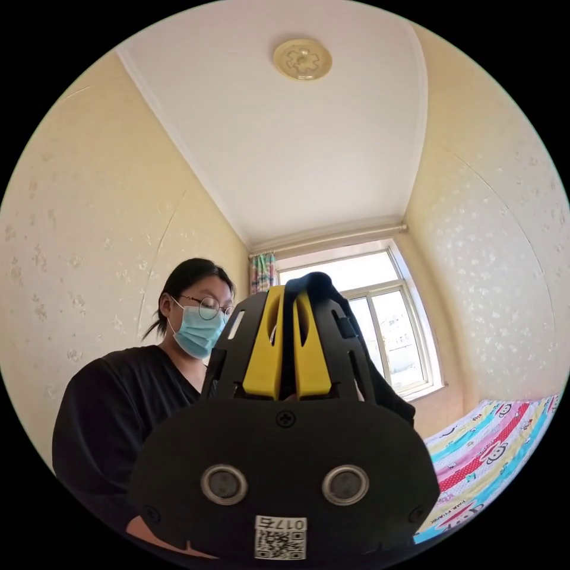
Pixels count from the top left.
Query: between the spot at pixel 309,261 and the spot at pixel 333,336 which is further from camera
Tell me briefly.
Result: The spot at pixel 309,261 is more distant.
Query: What is the distance between the camera and the spot at pixel 330,327? Answer in feet. Tell me briefly.
Result: Close to 0.3 feet.
Query: Say the depth of the spot at pixel 423,328. Answer in feet. Tell me briefly.
Result: That's 5.2 feet.
